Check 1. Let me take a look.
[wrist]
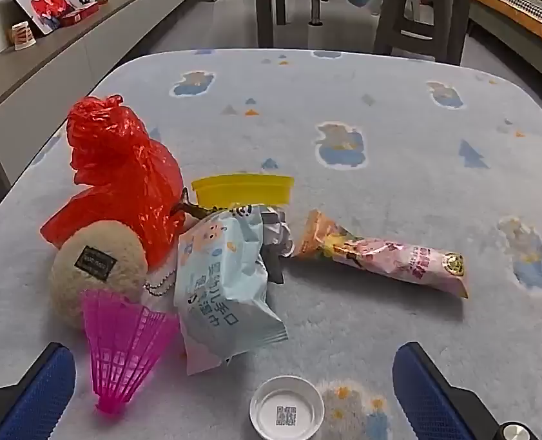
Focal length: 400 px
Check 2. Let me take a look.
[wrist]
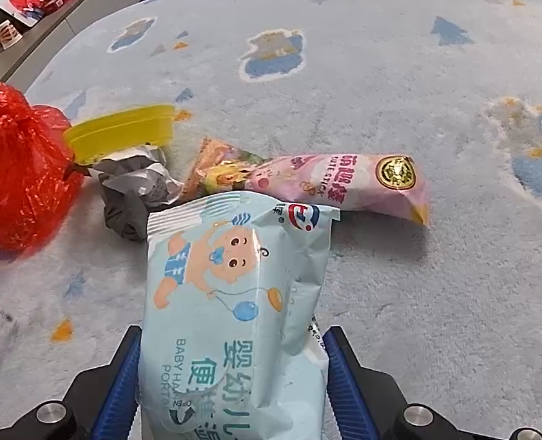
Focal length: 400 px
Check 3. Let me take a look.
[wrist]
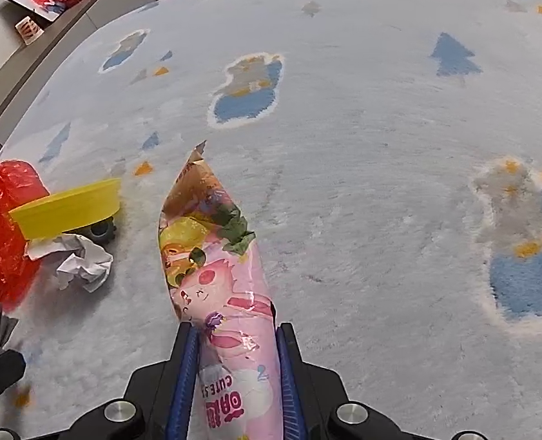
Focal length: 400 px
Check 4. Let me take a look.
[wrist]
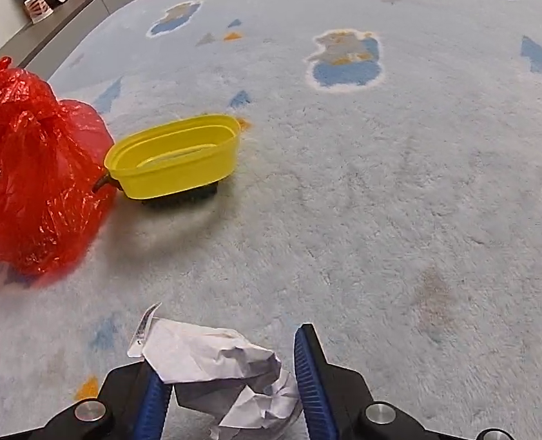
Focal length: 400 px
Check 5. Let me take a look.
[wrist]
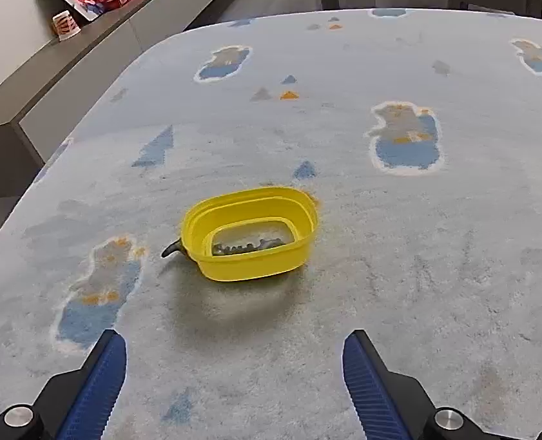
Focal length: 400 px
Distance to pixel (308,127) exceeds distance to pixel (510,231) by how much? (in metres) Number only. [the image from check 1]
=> 0.113
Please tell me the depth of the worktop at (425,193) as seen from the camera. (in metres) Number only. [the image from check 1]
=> 0.347
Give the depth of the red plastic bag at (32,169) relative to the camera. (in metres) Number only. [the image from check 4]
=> 0.191
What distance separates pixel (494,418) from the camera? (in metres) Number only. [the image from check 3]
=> 0.116
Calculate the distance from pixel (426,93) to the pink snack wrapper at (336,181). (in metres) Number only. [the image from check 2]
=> 0.115
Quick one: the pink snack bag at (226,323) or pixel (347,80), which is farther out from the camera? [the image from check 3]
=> pixel (347,80)
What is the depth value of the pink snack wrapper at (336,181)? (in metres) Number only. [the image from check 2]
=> 0.175
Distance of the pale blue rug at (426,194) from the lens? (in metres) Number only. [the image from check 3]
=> 0.181
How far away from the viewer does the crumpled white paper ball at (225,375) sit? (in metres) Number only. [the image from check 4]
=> 0.096
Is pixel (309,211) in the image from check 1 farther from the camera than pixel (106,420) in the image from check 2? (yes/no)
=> yes
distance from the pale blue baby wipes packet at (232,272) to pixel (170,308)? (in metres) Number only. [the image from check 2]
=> 0.021
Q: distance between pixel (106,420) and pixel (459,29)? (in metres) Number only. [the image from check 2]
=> 0.352
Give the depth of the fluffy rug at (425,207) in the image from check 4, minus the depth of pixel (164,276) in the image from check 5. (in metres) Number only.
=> -0.058
